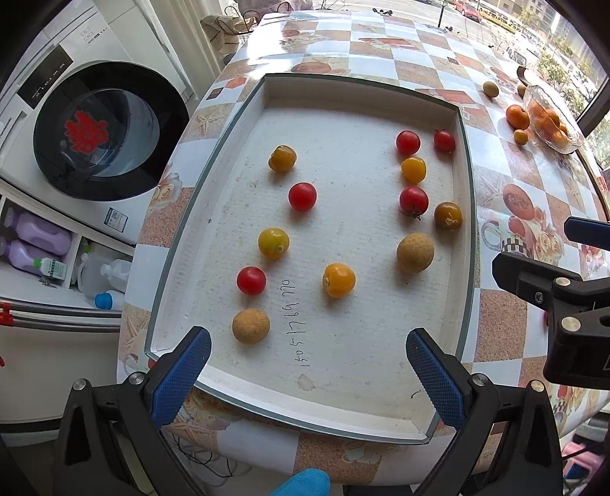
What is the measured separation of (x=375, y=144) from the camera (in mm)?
192

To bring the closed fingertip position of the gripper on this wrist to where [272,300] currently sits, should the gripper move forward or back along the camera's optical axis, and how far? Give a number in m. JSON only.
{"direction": "forward", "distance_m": 0.036}

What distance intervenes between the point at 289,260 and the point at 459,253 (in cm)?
12.9

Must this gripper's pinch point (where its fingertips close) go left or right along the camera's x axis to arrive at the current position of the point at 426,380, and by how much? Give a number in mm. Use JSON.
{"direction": "right", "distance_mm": 50}

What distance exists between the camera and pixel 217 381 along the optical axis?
14.3 cm

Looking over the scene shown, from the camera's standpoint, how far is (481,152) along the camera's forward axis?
18.6 centimetres

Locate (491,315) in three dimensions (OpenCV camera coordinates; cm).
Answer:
(15.6, 4.6, 15.0)

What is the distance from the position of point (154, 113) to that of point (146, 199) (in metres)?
0.487

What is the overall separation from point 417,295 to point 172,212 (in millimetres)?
229

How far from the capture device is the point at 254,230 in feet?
0.598

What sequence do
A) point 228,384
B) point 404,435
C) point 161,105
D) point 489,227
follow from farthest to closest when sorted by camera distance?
1. point 161,105
2. point 489,227
3. point 228,384
4. point 404,435

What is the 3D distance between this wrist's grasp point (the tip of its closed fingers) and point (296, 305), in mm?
35

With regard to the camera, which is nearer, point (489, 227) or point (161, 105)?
point (489, 227)

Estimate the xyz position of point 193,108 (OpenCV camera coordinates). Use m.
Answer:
(-0.628, -0.838, 0.986)

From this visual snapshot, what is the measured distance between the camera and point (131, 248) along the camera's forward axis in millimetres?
798

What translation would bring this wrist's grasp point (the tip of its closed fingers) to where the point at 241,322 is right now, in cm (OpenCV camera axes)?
(-4.2, 0.5, 1.3)

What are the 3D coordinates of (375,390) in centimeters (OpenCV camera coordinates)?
(4.9, 9.2, 14.5)

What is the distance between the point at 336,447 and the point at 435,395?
4.39 inches

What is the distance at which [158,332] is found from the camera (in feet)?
0.487

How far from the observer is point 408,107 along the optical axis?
18.8cm

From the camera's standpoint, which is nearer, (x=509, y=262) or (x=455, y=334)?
(x=509, y=262)

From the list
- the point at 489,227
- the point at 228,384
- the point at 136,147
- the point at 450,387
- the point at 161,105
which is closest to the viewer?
the point at 450,387

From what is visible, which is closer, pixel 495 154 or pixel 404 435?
pixel 404 435

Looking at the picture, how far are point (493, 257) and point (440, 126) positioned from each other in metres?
0.145

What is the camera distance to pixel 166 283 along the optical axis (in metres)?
0.152

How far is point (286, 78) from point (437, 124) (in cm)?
16.8

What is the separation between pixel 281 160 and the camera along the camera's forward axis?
177 millimetres
